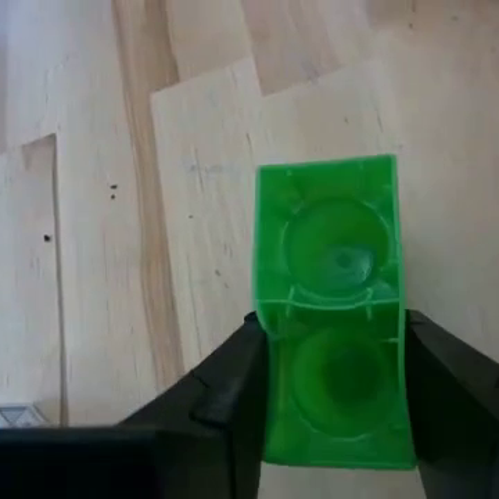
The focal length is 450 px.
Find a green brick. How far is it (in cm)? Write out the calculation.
Pixel: (329, 300)
Edges: (319, 161), (340, 467)
Size in pixels = √((340 - 319)² + (467 - 161)²) = 307 px
Physical size ≈ 6.6 cm
Distance from the camera = focal length × physical size / size in pixels = 450 × 6.6 / 307 = 9.7 cm
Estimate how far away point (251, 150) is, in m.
0.154
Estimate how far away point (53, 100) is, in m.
0.187
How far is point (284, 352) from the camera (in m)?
0.096
